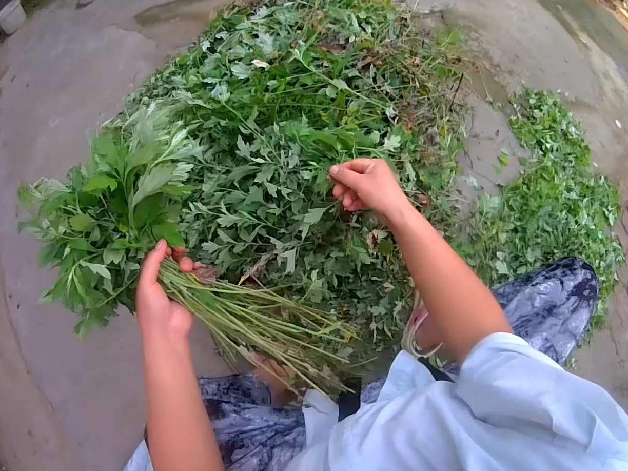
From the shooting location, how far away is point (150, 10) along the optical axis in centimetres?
109.6

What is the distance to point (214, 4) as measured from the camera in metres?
1.059

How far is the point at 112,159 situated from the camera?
0.264 meters

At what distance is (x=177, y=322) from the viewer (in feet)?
1.013

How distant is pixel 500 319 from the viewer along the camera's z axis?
0.322 meters

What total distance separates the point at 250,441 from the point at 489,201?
874 millimetres

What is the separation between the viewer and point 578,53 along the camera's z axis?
1.121 m

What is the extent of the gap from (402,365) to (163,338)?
309 mm

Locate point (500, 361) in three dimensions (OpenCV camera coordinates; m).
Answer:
(0.181, 0.123, 0.249)

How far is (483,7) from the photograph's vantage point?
1136 millimetres

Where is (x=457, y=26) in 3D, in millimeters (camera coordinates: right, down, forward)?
(649, -969, 1099)

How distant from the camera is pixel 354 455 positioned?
22.5 cm

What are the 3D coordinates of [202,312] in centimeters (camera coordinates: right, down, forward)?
(-12.4, 8.4, 32.4)

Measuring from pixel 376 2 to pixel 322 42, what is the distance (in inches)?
10.85

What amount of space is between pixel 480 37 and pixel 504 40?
5.80 inches

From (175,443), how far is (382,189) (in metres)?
0.398

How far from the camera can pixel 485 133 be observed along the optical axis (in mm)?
944

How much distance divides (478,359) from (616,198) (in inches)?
51.83
